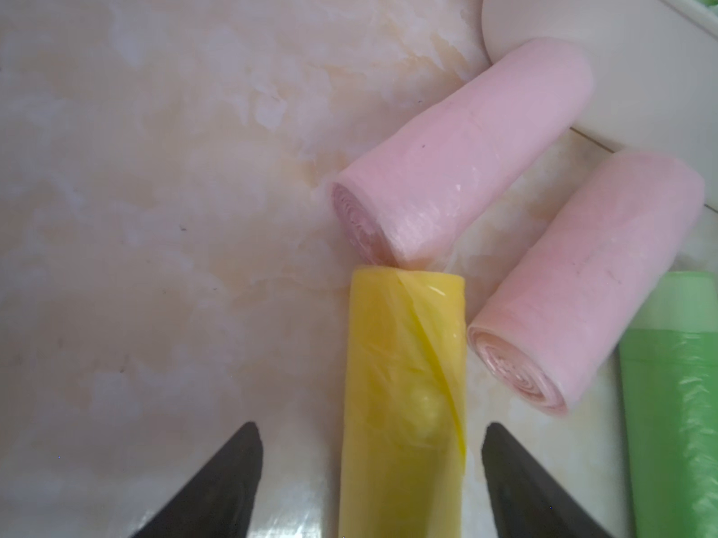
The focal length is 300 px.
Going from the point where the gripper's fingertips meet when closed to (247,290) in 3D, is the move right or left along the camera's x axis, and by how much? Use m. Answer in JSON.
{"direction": "left", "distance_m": 0.052}

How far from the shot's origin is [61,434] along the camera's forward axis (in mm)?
113

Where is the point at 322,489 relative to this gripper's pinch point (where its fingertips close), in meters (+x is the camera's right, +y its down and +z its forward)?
(-0.019, 0.037, 0.033)

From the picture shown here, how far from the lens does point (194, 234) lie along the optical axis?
132 millimetres

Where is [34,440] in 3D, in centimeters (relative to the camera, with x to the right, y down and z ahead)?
(-11.5, 5.7, 11.2)

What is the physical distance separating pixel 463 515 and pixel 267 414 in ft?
0.335

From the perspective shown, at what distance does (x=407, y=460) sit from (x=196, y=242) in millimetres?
116

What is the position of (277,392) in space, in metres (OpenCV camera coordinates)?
(-0.034, 0.049, 0.130)

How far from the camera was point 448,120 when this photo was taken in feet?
0.383

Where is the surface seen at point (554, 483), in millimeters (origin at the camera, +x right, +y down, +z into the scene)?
(45, 46, 67)

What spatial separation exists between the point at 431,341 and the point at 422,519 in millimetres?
55

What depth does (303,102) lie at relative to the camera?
15.2 cm

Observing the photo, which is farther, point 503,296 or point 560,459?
point 560,459

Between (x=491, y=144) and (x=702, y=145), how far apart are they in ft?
0.460

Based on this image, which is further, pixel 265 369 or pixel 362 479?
pixel 265 369

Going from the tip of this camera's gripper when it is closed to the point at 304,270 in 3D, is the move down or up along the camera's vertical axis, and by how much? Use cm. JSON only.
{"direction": "up", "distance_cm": 5.0}

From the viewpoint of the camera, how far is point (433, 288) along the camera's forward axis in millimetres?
105

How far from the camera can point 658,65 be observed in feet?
0.423

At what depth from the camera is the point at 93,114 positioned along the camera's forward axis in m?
0.131

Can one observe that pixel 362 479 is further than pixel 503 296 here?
No

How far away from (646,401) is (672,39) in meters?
0.154

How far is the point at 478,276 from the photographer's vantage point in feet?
0.521

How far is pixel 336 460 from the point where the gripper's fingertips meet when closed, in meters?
0.047

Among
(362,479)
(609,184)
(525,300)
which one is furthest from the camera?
(609,184)

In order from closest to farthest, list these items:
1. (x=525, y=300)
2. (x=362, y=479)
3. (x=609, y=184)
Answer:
1. (x=362, y=479)
2. (x=525, y=300)
3. (x=609, y=184)

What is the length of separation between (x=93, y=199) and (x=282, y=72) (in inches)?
3.89

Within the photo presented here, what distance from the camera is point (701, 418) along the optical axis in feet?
0.435
